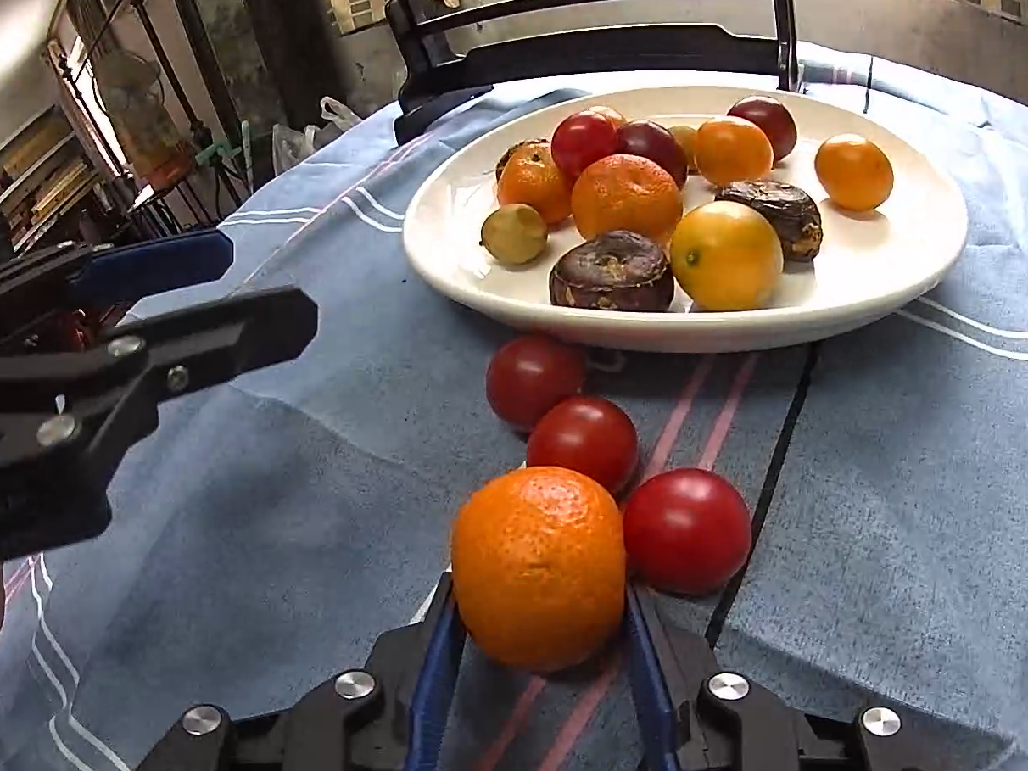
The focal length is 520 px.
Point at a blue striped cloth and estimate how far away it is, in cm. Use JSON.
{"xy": [986, 550], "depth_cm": 10.3}
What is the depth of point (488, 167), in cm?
26.0
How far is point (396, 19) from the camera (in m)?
0.35
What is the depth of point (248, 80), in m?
1.14
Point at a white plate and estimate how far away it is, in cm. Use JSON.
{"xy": [877, 262], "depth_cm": 16.5}
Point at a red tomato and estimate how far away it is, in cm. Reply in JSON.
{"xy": [689, 527], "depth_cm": 11.0}
